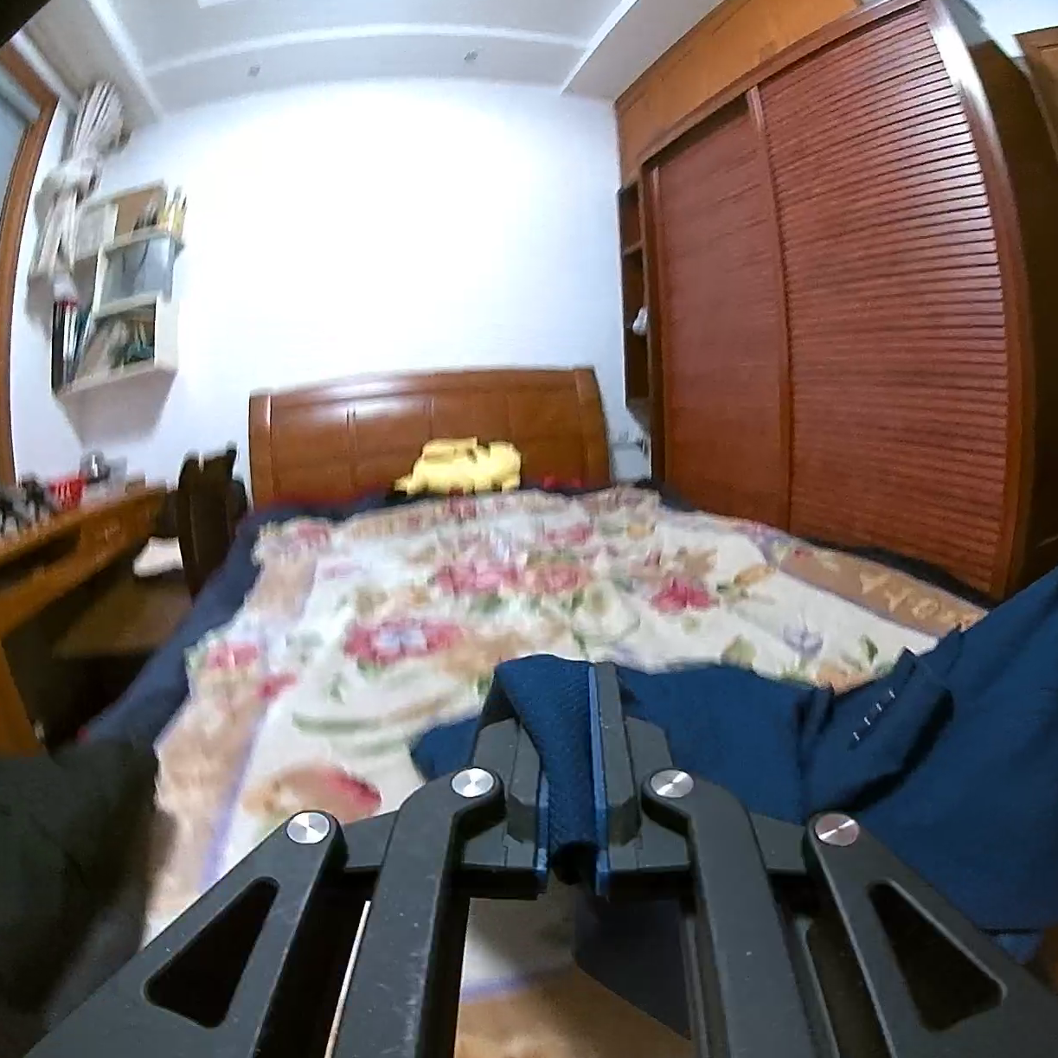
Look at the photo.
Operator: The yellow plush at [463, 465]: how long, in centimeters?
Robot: about 37.9 centimeters
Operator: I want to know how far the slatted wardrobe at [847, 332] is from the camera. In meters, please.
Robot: about 1.037 meters
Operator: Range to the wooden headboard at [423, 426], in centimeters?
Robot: about 187.1 centimeters
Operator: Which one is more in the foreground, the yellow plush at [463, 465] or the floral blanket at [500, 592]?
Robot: the floral blanket
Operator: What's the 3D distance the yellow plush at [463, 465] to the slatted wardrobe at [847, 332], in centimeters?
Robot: about 126.1 centimeters
